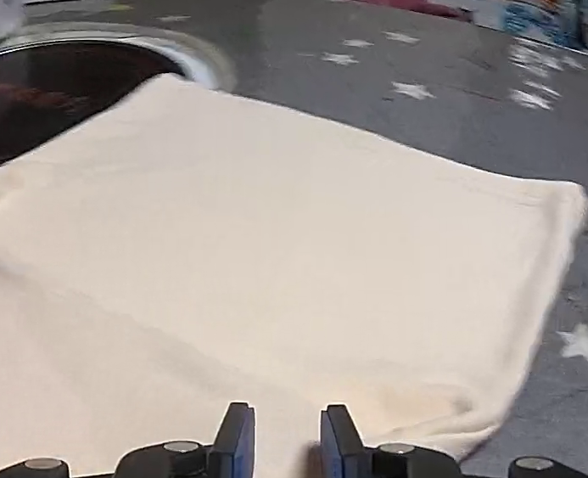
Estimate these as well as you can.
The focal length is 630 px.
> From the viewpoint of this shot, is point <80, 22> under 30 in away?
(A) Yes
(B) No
(A)
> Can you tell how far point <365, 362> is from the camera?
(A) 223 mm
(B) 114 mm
(A)
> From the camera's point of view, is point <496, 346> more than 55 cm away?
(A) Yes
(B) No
(B)
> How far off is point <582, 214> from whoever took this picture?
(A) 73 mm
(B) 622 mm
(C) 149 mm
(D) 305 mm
(D)
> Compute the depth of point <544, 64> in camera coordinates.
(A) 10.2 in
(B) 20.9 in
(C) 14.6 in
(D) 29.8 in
(B)
